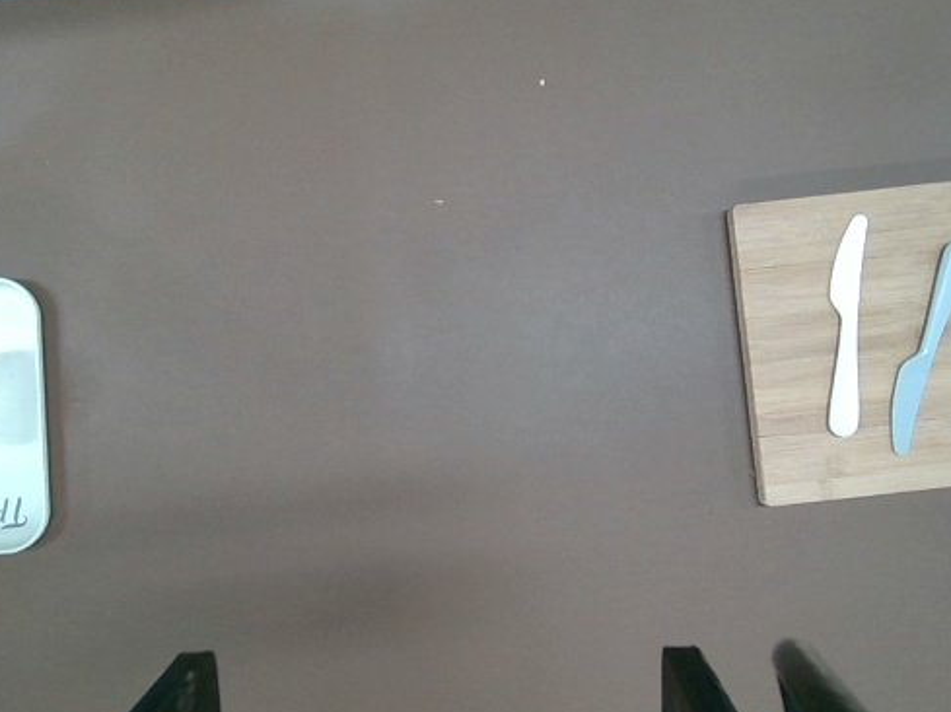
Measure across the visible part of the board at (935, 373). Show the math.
Real size: about 23.8 cm
Edges: (915, 184), (947, 484)
Size in the image = sqrt((947 - 915)^2 + (484 - 184)^2) = 302 px
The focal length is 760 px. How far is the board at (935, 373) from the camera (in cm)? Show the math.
Distance from the camera = focal length * real size / size in the image = 760 * 23.8 / 302 = 59.9 cm
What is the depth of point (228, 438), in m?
0.601
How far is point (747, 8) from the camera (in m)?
0.602
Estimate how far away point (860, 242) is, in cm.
58.7
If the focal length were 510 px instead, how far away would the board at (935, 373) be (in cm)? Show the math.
Distance from the camera = focal length * real size / size in the image = 510 * 23.8 / 302 = 40.2 cm
